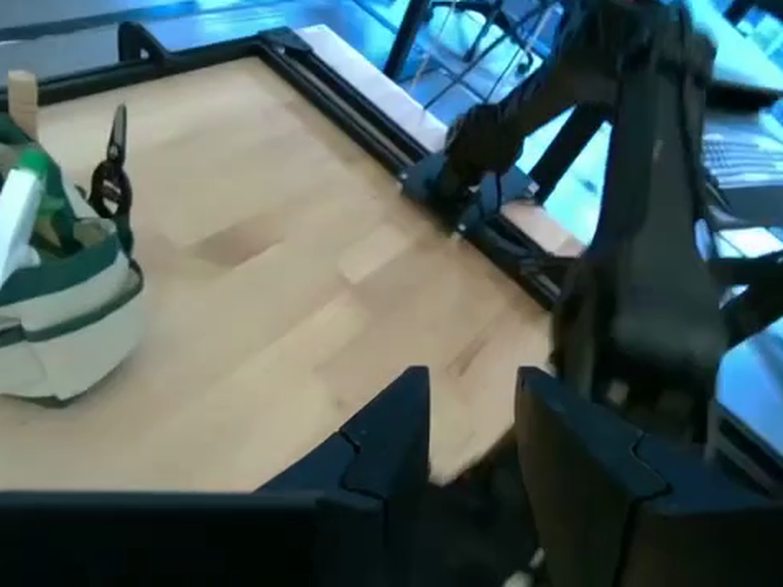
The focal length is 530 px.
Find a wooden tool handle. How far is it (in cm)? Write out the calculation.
Pixel: (23, 87)
Edge pixels: (22, 71), (22, 129)
Apparent size = 129 - 71 = 58 px
Real size ≈ 4.2 cm
Distance from the camera = focal length × real size / apparent size = 530 × 4.2 / 58 = 38.4 cm
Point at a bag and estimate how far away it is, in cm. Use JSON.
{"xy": [60, 332], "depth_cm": 36.4}
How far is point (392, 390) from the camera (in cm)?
9.1
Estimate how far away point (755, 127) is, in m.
1.202
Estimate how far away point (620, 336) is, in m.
0.248
